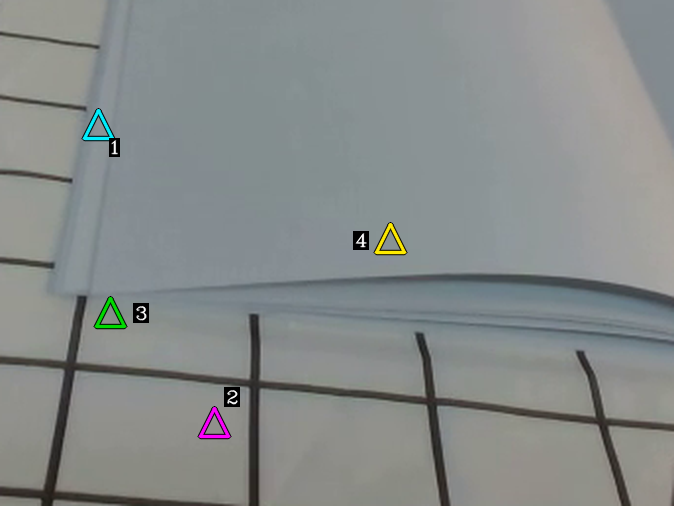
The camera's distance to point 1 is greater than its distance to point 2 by 9 cm.
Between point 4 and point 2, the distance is 9 cm.
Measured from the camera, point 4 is 36 cm away.
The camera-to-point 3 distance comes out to 33 cm.
